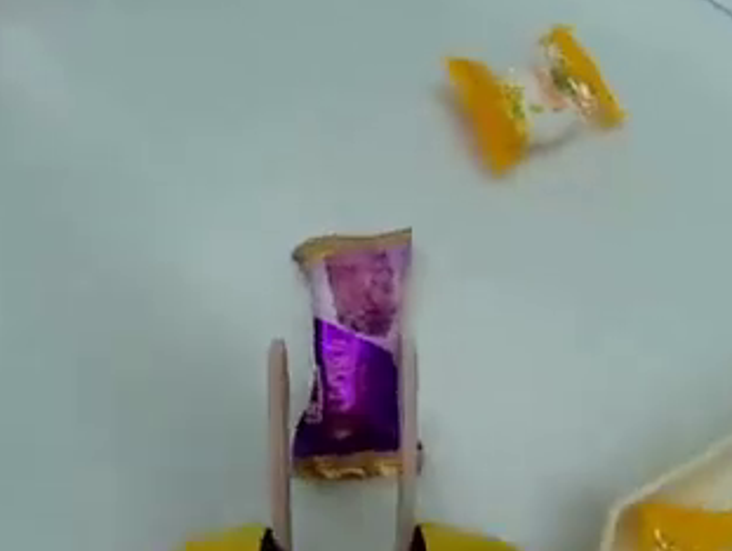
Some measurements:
Distance of the surface at (57, 481) from camera < 14 inches? True or false?
Answer: true
Find the difference in distance from the camera, the surface at (205, 50) versus the surface at (250, 239). Tell me briefly.
Answer: The gap is 1.7 inches.
the depth at the surface at (95, 375)? Tell me briefly.
Answer: It's roughly 7.0 inches from the lens.
Does the surface at (615, 239) fall at a range of less than 4.5 inches from the camera? True or false?
Answer: false
Report the depth value at the surface at (50, 337). Tell me briefly.
Answer: The camera is 7.3 inches from the surface at (50, 337).
If I'm looking through this camera, how far away is the surface at (559, 366)? Tell me briefly.
Answer: Roughly 6.4 inches.
So how far is the surface at (57, 481) from the surface at (50, 337)? Tell me briefly.
Answer: approx 2.5 inches
